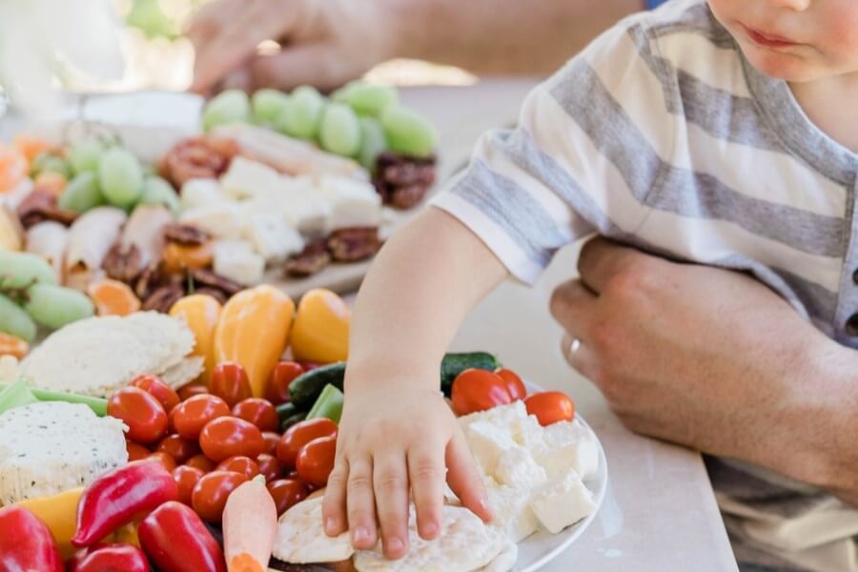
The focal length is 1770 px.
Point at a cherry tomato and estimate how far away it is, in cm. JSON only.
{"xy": [231, 439], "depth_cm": 75.7}
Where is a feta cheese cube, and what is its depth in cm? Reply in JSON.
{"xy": [561, 502], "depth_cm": 71.7}
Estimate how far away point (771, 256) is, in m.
0.859
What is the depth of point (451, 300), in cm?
80.5
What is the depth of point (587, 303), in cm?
88.3
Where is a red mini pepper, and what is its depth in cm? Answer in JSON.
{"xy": [121, 499], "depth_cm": 67.9}
